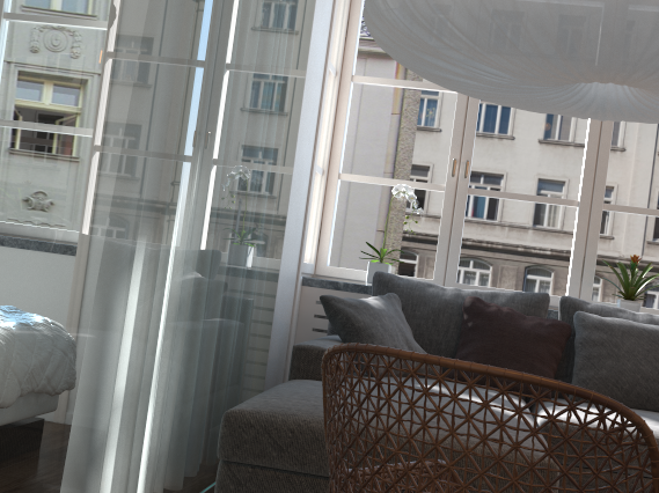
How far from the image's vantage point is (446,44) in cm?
280

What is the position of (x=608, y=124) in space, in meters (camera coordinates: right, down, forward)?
(1.43, -0.63, 5.30)

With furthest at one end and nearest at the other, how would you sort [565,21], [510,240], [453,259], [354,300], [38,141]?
[510,240], [453,259], [354,300], [565,21], [38,141]

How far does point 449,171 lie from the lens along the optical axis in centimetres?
540

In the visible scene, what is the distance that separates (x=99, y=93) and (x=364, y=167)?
2415 inches

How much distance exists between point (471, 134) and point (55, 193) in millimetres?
3604

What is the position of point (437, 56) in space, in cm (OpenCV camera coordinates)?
(30, -54, 291)

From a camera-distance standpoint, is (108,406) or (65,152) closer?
(65,152)

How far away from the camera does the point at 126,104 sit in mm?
2410

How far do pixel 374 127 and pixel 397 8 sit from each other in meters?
60.9

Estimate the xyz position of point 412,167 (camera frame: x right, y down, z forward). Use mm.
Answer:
(5119, -4883, 63262)

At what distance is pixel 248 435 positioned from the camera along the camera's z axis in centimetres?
294

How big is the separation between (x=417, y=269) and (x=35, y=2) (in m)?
61.0

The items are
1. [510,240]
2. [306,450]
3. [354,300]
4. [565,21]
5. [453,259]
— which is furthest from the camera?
[510,240]

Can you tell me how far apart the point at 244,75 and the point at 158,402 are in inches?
46.4

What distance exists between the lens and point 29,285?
2.00 metres

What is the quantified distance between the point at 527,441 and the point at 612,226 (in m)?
57.1

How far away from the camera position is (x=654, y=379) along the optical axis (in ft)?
14.3

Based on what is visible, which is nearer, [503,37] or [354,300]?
[503,37]

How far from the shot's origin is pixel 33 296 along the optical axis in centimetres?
203

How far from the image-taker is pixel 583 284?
5.28 metres

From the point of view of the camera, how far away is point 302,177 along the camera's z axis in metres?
4.81

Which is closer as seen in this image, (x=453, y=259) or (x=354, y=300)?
(x=354, y=300)
